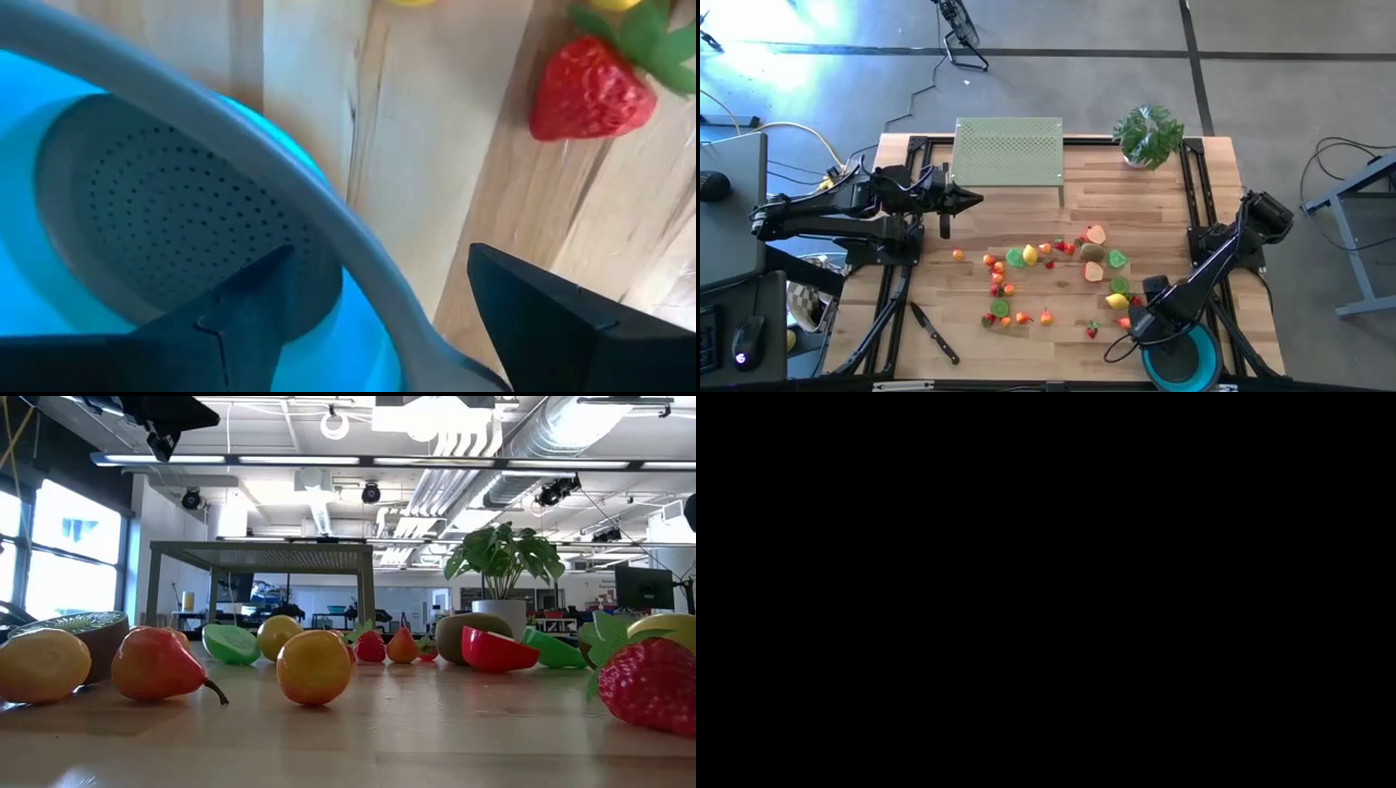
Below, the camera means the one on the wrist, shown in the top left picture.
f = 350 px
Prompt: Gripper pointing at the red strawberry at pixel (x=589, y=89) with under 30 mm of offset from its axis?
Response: No.

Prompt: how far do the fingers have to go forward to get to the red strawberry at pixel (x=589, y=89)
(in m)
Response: 0.006 m.

